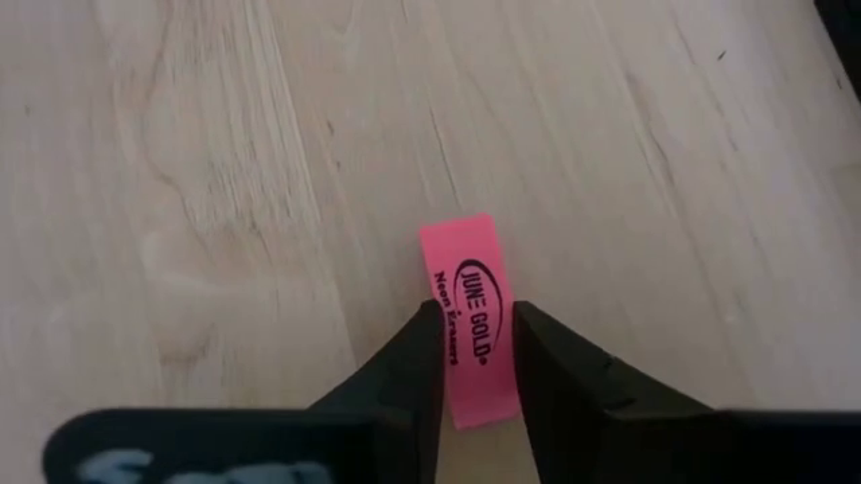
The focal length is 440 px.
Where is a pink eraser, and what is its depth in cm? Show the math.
Pixel: (470, 312)
Edge pixels: (459, 221), (493, 421)
Span in the image = sqrt((493 - 459)**2 + (421 - 221)**2) = 203 px
Real span ~ 4.8 cm
Depth = focal length * real span / span in the image = 440 * 4.8 / 203 = 10.4 cm
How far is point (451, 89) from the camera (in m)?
0.118
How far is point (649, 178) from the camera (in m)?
0.115
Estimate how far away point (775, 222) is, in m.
0.114
